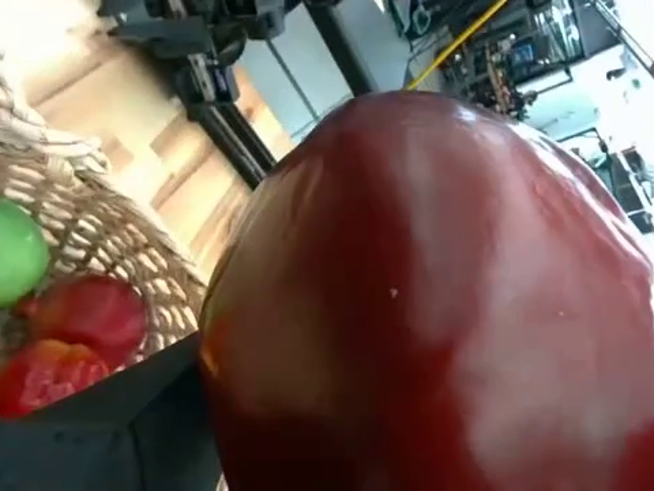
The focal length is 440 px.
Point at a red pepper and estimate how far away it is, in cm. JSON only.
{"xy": [435, 356], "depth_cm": 5.4}
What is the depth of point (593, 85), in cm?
482.1
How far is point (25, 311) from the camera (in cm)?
32.1
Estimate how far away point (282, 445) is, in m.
0.061
